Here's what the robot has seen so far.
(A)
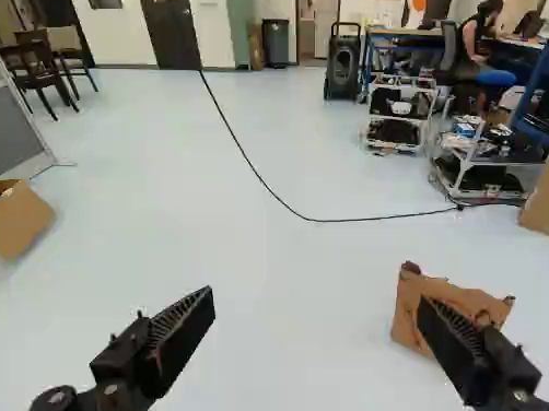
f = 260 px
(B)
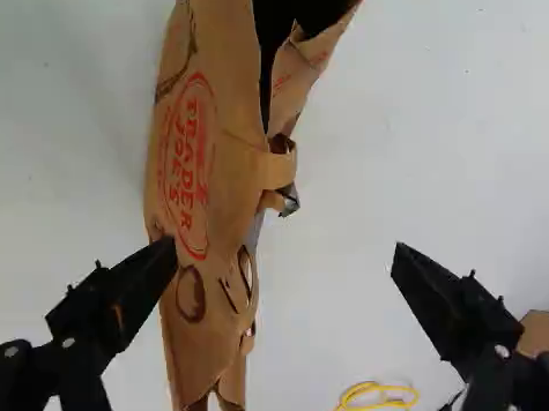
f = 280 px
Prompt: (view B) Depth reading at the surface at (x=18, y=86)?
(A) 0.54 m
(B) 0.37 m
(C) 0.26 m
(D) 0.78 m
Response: (B)

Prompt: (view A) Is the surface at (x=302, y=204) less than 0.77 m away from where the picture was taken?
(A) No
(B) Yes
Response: (A)

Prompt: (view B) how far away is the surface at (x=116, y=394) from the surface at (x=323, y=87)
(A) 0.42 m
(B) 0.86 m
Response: (B)

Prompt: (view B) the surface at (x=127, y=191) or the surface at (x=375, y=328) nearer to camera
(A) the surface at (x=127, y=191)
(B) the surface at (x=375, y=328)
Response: (A)

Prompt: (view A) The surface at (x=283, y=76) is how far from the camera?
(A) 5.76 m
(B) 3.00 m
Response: (A)

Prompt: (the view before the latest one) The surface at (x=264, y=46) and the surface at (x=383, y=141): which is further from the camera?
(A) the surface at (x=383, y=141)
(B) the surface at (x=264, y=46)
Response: (B)

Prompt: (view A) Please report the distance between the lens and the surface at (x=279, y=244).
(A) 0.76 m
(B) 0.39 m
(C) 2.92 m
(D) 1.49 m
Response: (D)

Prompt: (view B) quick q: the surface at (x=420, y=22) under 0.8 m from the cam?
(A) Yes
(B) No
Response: (A)

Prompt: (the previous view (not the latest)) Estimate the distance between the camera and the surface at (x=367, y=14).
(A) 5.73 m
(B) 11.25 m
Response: (A)

